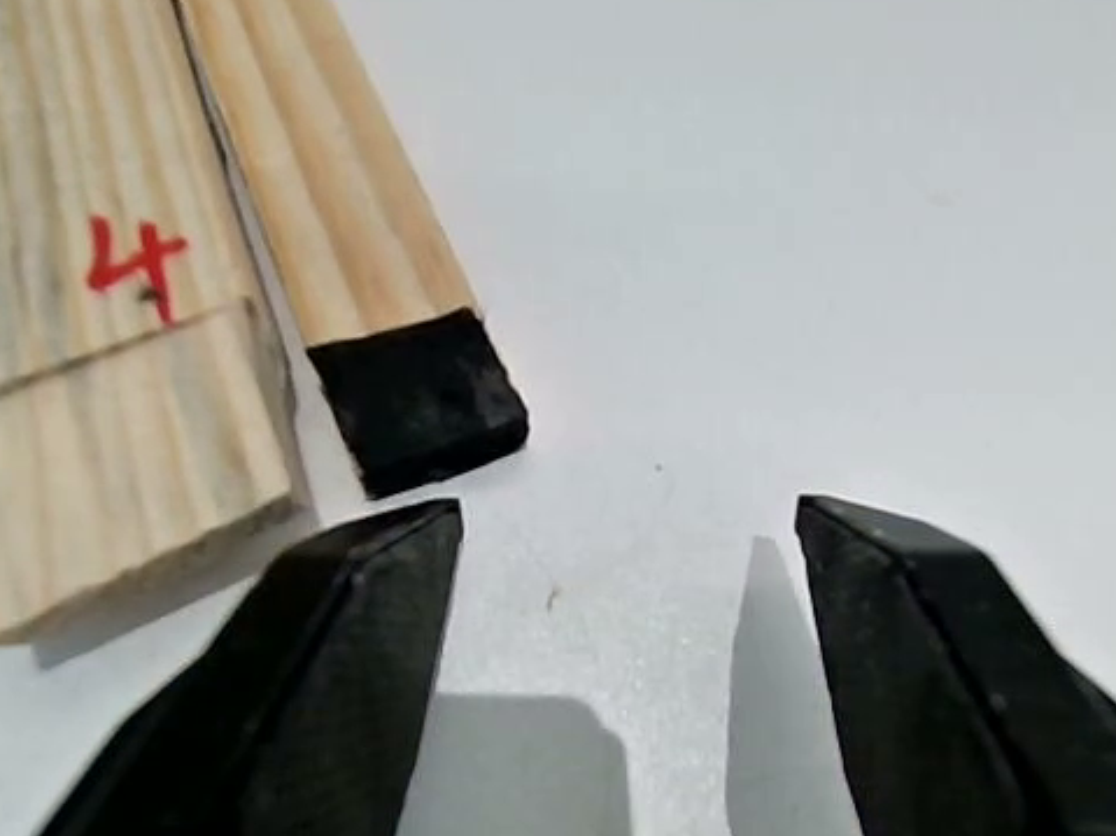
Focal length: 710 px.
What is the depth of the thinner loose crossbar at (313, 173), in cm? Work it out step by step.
Real size ~ 2.8 cm
Opposite edges: (255, 198), (397, 139)
Apparent size = sqrt((397 - 255)**2 + (198 - 139)**2) = 154 px
Distance from the camera = focal length * real size / apparent size = 710 * 2.8 / 154 = 12.9 cm
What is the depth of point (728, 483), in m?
0.12
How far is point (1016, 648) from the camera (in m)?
0.06
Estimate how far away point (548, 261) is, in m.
0.14
